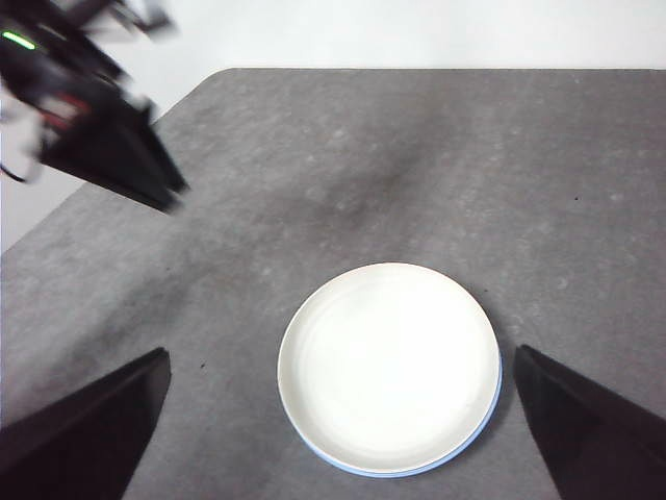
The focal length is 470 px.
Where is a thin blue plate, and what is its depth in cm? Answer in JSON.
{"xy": [489, 414], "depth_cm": 38.6}
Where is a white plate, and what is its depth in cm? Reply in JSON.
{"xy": [387, 365], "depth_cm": 45.3}
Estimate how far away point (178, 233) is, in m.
0.678
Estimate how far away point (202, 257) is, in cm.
63.0
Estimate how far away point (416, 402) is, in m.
0.422
